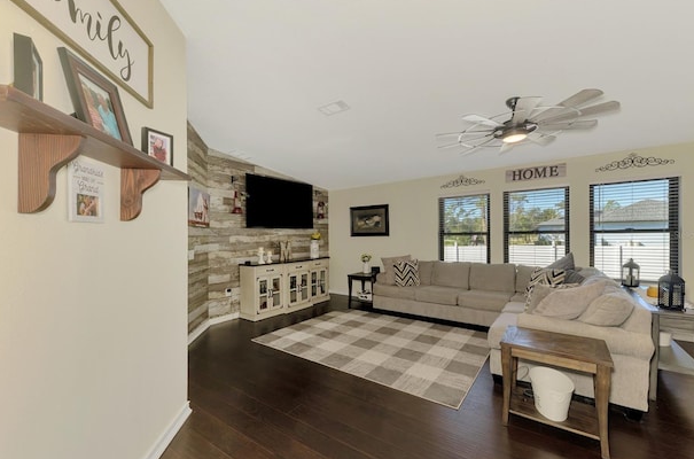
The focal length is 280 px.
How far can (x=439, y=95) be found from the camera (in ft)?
9.05

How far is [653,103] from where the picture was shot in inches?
109

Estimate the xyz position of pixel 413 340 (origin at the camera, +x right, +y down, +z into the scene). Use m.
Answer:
(0.83, 1.39, 3.53)

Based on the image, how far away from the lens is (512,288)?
4.28m

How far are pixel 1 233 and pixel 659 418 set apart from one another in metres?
3.77

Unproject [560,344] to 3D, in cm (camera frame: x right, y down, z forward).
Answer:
(147, 79, 193)

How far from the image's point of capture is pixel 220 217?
4.36 meters

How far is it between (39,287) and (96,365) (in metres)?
0.48

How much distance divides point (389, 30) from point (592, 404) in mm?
3138

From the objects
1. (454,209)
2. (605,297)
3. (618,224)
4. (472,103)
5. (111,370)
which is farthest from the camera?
(454,209)

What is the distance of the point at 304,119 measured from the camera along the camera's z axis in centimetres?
338

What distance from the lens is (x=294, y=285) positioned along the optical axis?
16.7 ft

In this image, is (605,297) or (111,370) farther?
(605,297)

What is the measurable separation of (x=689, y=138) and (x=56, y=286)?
5836mm

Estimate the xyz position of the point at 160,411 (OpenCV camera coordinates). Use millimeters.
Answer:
(-1169, 1137, 1748)

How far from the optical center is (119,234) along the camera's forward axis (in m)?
1.44

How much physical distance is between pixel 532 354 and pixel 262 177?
177 inches

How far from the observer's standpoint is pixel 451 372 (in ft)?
8.85

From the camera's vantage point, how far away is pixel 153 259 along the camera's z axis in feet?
5.65

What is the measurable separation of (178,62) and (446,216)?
4530mm

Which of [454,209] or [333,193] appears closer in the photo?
[454,209]

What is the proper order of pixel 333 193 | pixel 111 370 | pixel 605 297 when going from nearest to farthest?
1. pixel 111 370
2. pixel 605 297
3. pixel 333 193

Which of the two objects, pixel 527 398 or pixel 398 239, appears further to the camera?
pixel 398 239
